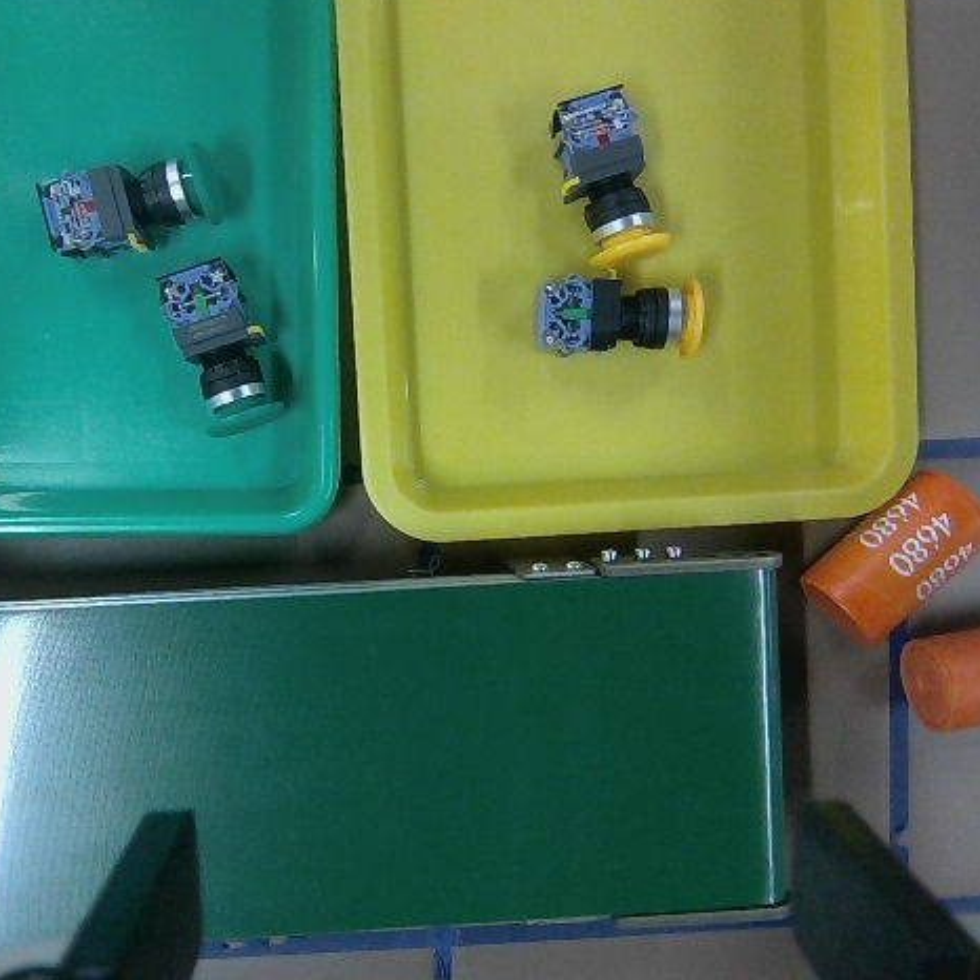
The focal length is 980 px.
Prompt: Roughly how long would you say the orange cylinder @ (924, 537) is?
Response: ~9 centimeters

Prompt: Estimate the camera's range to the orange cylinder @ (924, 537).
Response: ~47 centimeters

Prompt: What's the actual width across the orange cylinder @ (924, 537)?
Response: ~5 centimeters

